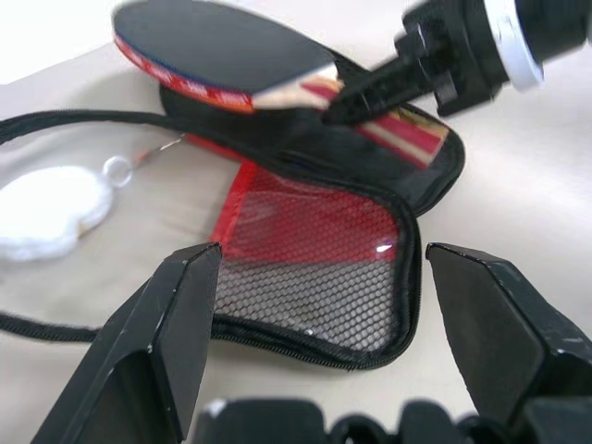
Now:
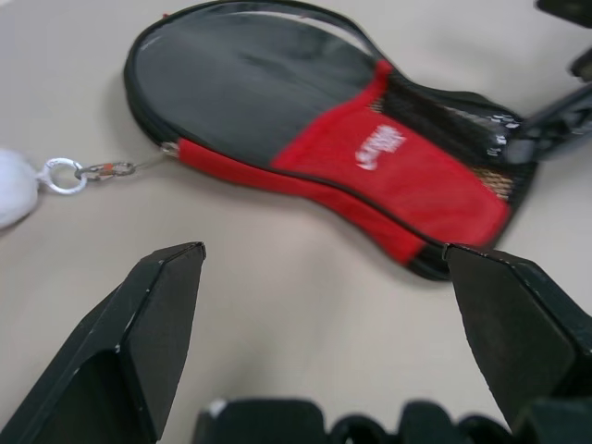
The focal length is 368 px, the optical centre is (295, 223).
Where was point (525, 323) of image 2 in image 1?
on the gripper
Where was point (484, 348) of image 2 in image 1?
on the gripper
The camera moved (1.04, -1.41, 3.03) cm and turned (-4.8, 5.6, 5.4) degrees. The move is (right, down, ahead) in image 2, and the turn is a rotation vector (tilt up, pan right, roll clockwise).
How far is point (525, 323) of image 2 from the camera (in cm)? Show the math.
In image 1: it moves with the camera, so can't triangulate
Depth by eye: about 6.8 cm
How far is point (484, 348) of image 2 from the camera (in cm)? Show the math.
In image 1: it moves with the camera, so can't triangulate
Depth by eye: about 8.2 cm
